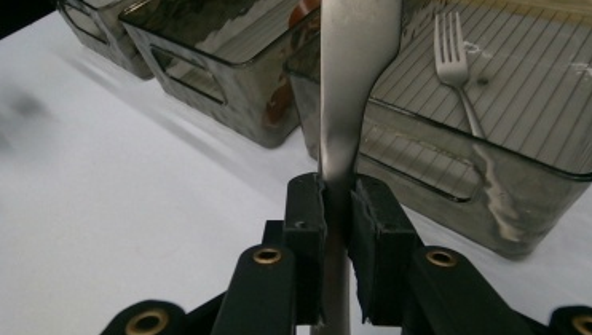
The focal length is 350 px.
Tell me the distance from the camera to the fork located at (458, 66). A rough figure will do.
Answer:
approx. 0.27 m
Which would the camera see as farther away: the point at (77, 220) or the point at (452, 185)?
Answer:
the point at (77, 220)
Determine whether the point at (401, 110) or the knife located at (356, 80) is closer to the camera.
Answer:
the knife located at (356, 80)
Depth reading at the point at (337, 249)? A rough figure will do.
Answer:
approx. 0.10 m
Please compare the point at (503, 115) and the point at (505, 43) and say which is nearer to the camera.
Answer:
the point at (503, 115)
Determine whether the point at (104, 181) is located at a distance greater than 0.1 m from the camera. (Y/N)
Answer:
Y
